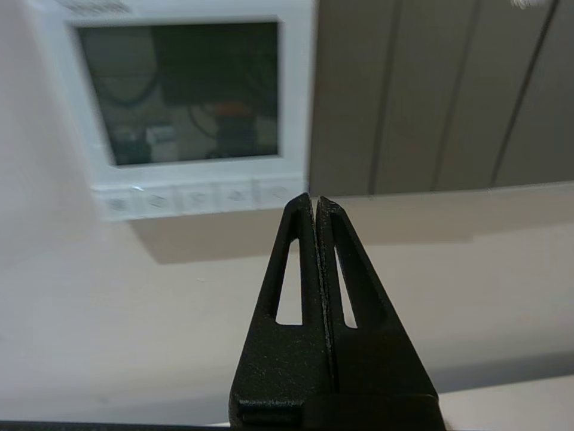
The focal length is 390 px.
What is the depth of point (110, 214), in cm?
16.3
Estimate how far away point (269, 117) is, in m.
0.146
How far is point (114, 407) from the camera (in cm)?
28.5
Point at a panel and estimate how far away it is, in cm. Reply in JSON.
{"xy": [180, 179], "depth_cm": 15.8}
